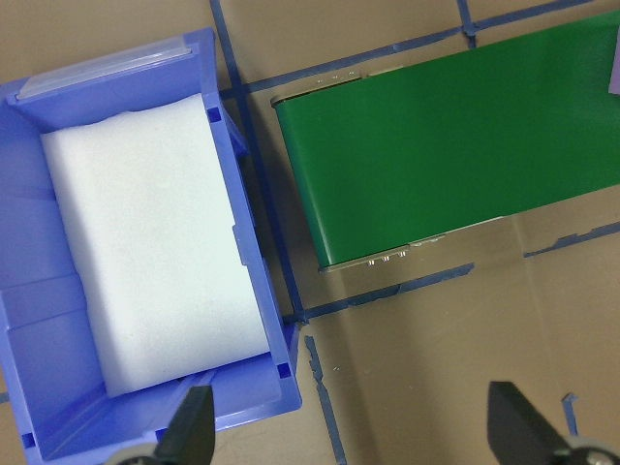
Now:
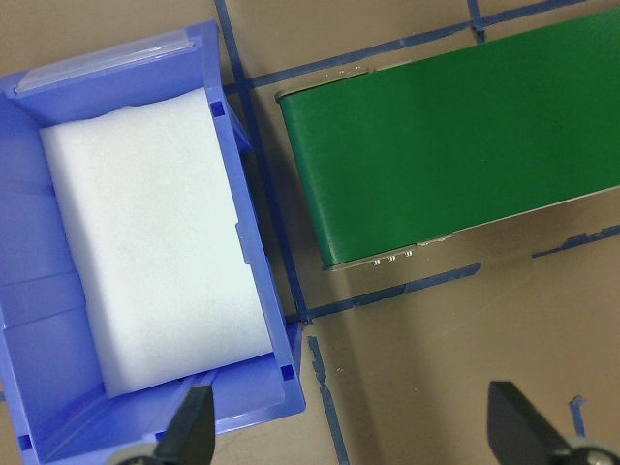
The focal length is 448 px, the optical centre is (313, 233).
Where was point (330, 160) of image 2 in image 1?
[325, 163]
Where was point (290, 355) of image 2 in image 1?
[286, 354]
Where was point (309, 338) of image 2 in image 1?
[306, 338]
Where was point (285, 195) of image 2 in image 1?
[281, 197]
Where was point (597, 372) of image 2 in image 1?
[589, 369]
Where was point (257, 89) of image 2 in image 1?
[253, 94]
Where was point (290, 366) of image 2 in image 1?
[286, 364]
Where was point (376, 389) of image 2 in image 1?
[372, 388]
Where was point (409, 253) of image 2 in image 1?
[402, 253]
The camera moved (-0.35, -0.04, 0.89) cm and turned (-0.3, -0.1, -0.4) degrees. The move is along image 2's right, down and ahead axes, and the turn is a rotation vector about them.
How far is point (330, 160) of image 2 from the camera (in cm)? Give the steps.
In image 1: (325, 163)
Lens distortion: small
Without the rotation = (325, 163) rotated by (0.3, 0.1, 0.4) degrees = (326, 161)
Shift in x = 326 - 330 = -4 px, too small to triangulate
Depth by eye ≈ 37.9 cm
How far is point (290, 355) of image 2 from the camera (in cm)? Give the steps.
In image 1: (286, 354)
Lens distortion: small
Without the rotation = (286, 354) rotated by (0.3, 0.1, 0.4) degrees = (286, 351)
Shift in x = 286 - 290 = -4 px, too small to triangulate
Depth by eye ≈ 32.1 cm
